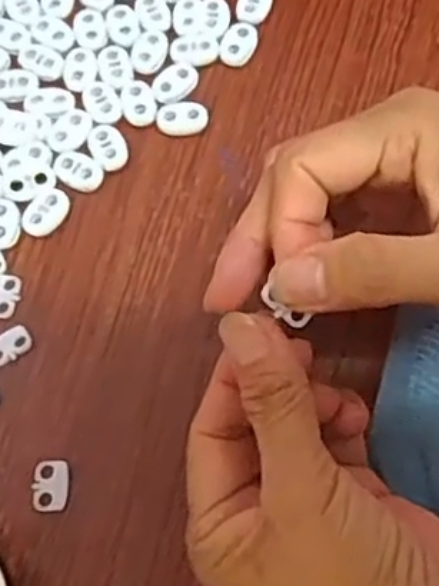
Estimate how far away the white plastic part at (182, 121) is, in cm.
35.8
